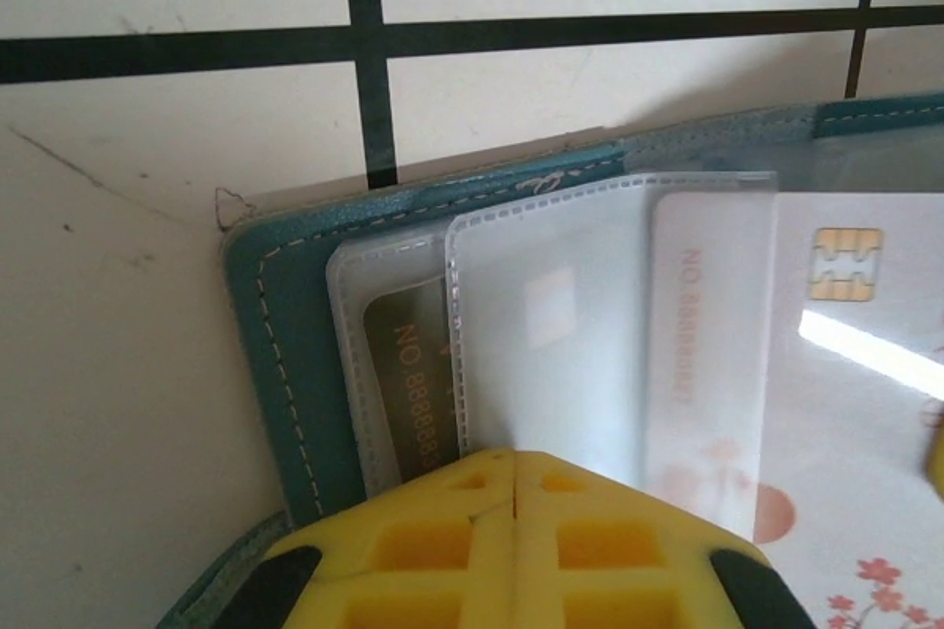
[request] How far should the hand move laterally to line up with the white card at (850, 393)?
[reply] right by 5.1 cm
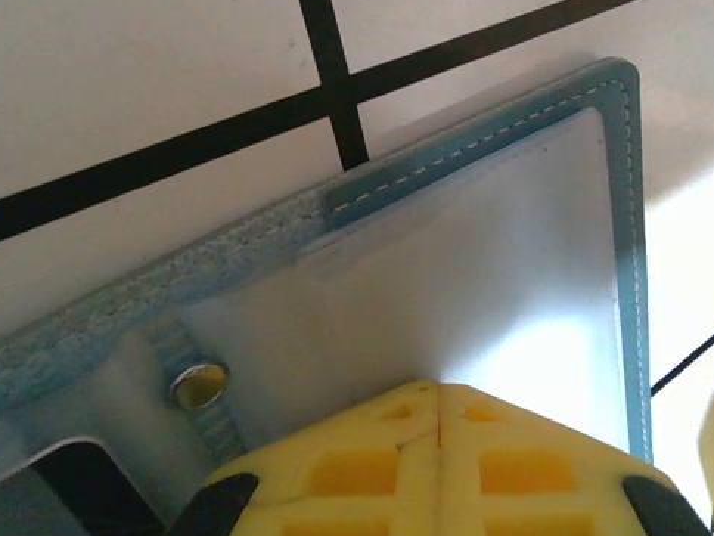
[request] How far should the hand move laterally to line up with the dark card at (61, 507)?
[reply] left by 4.2 cm
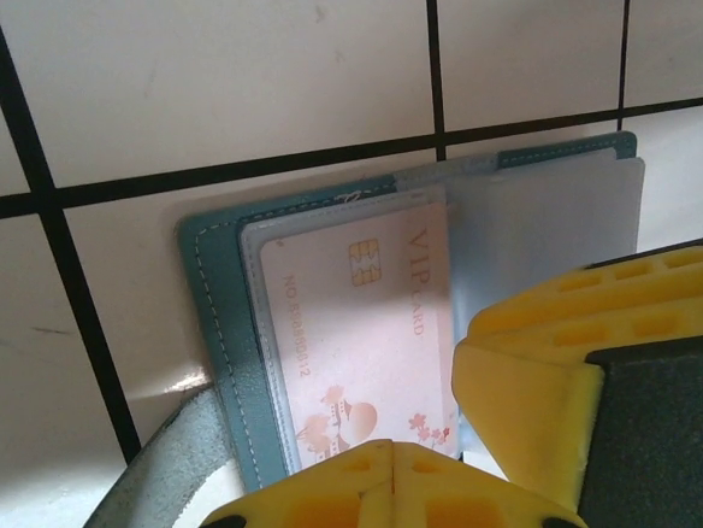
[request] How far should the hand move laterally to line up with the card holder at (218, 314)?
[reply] left by 3.9 cm
